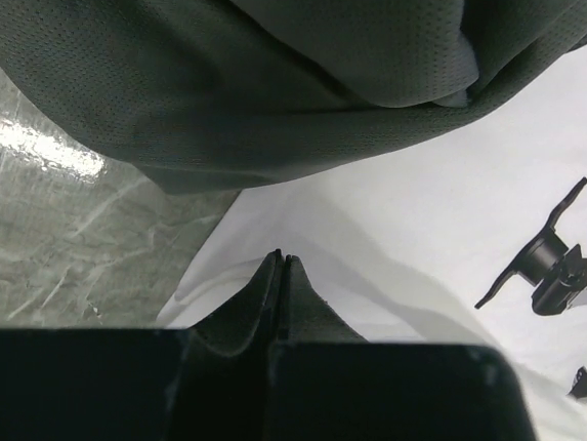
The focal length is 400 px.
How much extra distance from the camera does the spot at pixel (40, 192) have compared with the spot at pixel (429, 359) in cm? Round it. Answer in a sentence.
Relative to the camera, the spot at pixel (40, 192) is deeper than the spot at pixel (429, 359) by 15 centimeters.
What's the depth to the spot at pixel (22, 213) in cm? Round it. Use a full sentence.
The camera's distance to the spot at pixel (22, 213) comes out to 18 centimeters.
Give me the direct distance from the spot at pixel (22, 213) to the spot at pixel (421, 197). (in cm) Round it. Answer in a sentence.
Taking depth into account, the spot at pixel (22, 213) and the spot at pixel (421, 197) are 21 centimeters apart.
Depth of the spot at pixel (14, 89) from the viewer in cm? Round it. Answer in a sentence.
In this image, the depth of the spot at pixel (14, 89) is roughly 16 centimeters.
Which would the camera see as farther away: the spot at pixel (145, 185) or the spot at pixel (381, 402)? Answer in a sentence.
Of the spot at pixel (145, 185) and the spot at pixel (381, 402), the one sitting further away is the spot at pixel (145, 185).
